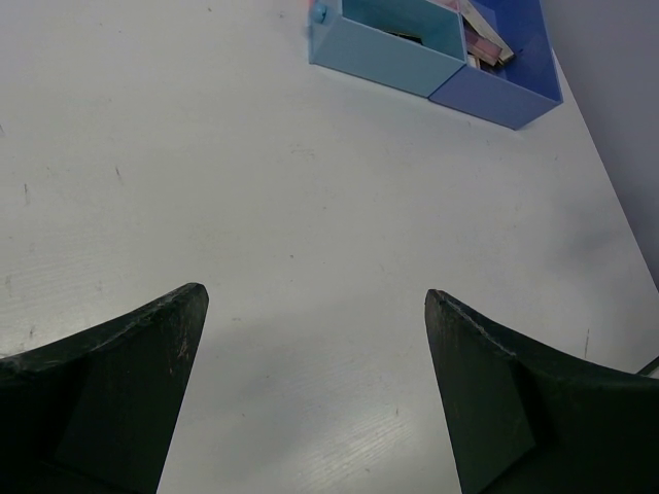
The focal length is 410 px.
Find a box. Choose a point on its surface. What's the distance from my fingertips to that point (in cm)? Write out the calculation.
Where the fingertips would meet: at (312, 296), depth: about 14.9 cm
Box: at (362, 38), depth: about 41.9 cm
Ahead = object depth - fingertip depth = 41.9 - 14.9 = 27.0 cm
Right of the fingertips: about 4.1 cm
Down from the fingertips: about -23.8 cm
Distance = sqrt(ahead^2 + right^2 + down^2) = sqrt(27.0^2 + 4.1^2 + (-23.8)^2) = 36.2 cm
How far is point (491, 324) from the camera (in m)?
0.105
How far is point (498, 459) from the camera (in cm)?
8.5
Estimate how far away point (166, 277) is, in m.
0.325
